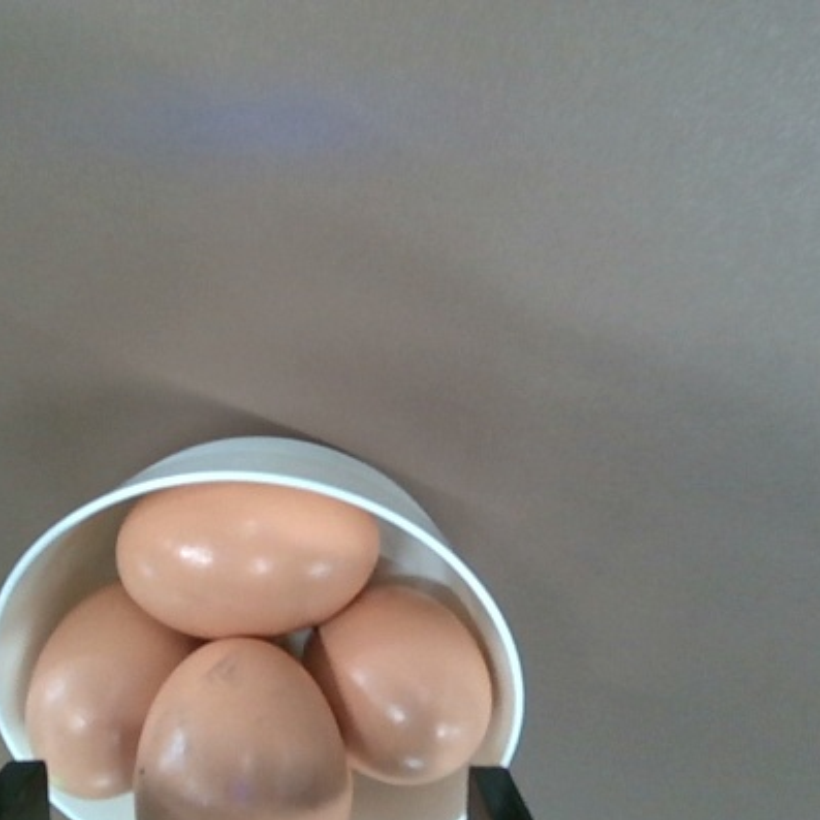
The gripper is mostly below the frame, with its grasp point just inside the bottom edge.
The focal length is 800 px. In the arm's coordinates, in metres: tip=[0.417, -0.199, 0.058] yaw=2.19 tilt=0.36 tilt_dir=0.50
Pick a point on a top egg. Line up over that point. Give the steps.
Top egg: at (240, 775)
Going straight down, the gripper lands at: (264, 789)
Offset right in the image ≈ -0.004 m
Offset up in the image ≈ 0.012 m
Image right, in the arm's axes = (cos(yaw), sin(yaw)) = (cos(2.19), sin(2.19)) = (-0.580, 0.814)
Image up, in the arm's axes = (-sin(yaw), cos(yaw)) = (-0.814, -0.580)
Move = offset right × image right + offset up × image up = -0.004 × (-0.580, 0.814) + 0.012 × (-0.814, -0.580) = (-0.007, -0.010) m
New position = tip + move = (0.417, -0.199) + (-0.007, -0.010) = (0.410, -0.209) m
Distance to move = √((-0.007)² + (-0.010)²) = 0.012 m
Lined up before the move (within 0.02 m)? 0.012 < 0.02, so yes
